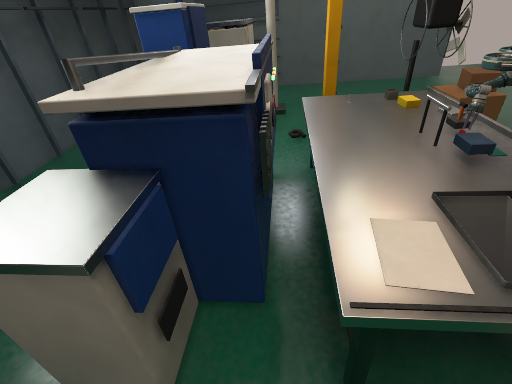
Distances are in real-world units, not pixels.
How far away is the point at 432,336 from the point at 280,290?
963 millimetres

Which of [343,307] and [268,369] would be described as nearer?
[343,307]

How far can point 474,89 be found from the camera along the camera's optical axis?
173.6cm

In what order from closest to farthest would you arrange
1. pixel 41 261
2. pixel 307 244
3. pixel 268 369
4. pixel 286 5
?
pixel 41 261, pixel 268 369, pixel 307 244, pixel 286 5

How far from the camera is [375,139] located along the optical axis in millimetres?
2009

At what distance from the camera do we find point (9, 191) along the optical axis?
356.4 cm

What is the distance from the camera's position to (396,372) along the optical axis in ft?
4.88

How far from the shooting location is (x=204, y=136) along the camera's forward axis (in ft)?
4.02

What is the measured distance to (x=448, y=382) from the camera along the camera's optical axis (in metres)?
1.43

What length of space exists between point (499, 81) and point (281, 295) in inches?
81.16

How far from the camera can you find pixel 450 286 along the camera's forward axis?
0.94m

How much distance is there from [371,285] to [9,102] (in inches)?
192.72

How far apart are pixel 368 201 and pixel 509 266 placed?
57.8cm

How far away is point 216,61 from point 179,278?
4.477 feet

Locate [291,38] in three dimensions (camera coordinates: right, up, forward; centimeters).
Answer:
(88.0, 380.6, 670.0)

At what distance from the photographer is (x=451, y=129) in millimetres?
2049

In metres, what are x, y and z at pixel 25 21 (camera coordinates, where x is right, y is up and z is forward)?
(-3.347, 2.476, 3.924)

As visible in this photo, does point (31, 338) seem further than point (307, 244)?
No

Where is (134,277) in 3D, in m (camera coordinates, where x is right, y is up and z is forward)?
(-0.480, -0.338, 1.067)

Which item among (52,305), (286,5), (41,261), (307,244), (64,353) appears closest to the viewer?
(41,261)

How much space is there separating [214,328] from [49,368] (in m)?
0.87

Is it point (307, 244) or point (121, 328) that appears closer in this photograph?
point (121, 328)

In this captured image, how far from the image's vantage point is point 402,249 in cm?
110.2
